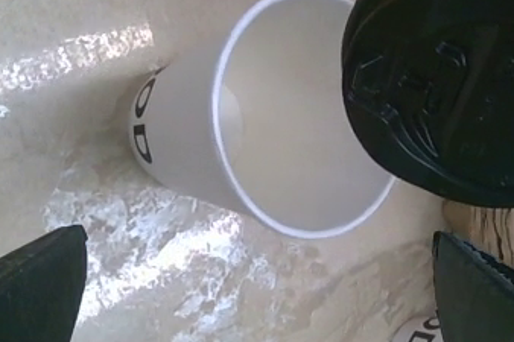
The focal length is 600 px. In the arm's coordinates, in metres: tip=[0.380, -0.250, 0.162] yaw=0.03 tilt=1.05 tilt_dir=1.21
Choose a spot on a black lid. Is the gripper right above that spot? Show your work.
Black lid: pixel (484, 35)
Spot straight below the gripper: (88, 223)
Offset right in the picture: about 0.048 m
Offset up in the picture: about 0.054 m
Picture right, in the arm's axes = (cos(yaw), sin(yaw)) = (cos(0.03), sin(0.03)) = (1.000, 0.030)
Picture up, in the arm's axes = (-sin(yaw), cos(yaw)) = (-0.030, 1.000)
Move = offset right * picture right + offset up * picture up = 0.048 * (1.000, 0.030) + 0.054 * (-0.030, 1.000) = (0.046, 0.055) m
Target = tip + move = (0.380, -0.250) + (0.046, 0.055) = (0.426, -0.195) m
Length of the move = sqrt(0.046^2 + 0.055^2) = 0.072 m
Lined up (within 0.02 m)? 0.072 >= 0.02, so no
